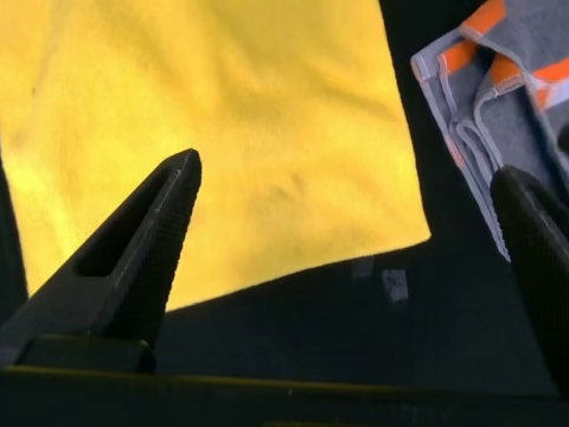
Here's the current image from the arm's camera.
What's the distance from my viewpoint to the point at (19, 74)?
Around 24.4 centimetres.
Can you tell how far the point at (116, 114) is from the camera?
I'd estimate 24.9 centimetres.
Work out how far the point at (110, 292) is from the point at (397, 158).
~24.7 centimetres
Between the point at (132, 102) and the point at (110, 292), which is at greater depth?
Probably the point at (132, 102).
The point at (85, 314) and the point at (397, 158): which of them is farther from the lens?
The point at (397, 158) is the farther one.
